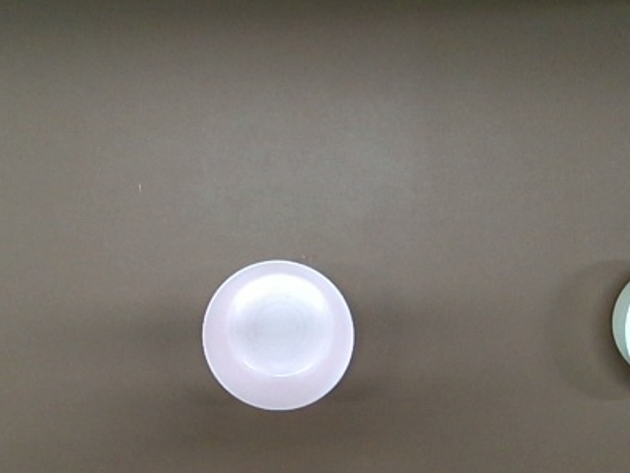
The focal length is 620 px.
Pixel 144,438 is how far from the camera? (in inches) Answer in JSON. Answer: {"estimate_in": 20.4}
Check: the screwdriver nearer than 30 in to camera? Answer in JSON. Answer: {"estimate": null}
